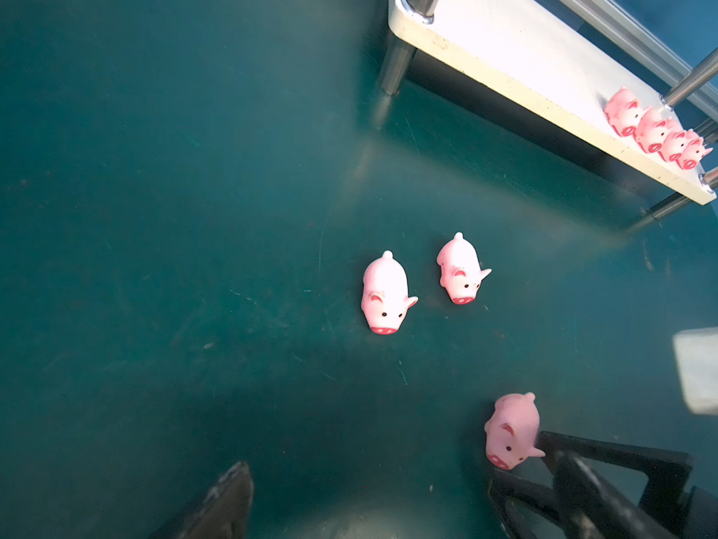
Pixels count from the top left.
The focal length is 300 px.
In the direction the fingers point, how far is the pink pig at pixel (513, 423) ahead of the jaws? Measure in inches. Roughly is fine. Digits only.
3

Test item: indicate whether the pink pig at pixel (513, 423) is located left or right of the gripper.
right

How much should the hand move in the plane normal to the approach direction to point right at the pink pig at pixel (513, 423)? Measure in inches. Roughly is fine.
right 3 / down 3

